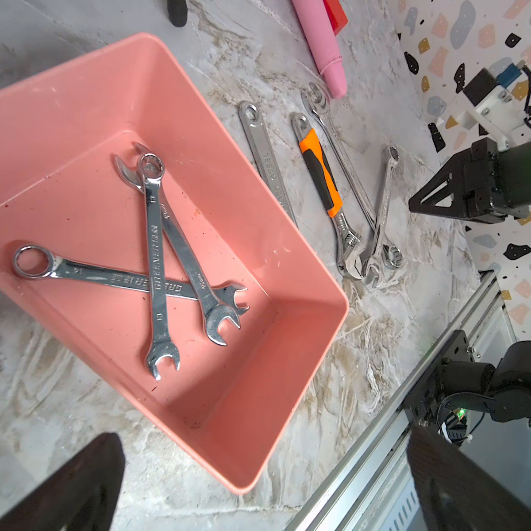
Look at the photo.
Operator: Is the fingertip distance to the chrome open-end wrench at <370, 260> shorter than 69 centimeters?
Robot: yes
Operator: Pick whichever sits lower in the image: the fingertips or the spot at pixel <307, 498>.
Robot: the spot at pixel <307, 498>
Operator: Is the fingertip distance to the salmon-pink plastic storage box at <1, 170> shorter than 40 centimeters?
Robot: yes
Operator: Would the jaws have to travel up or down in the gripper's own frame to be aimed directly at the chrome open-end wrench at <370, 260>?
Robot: down
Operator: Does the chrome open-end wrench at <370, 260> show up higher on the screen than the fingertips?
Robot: yes
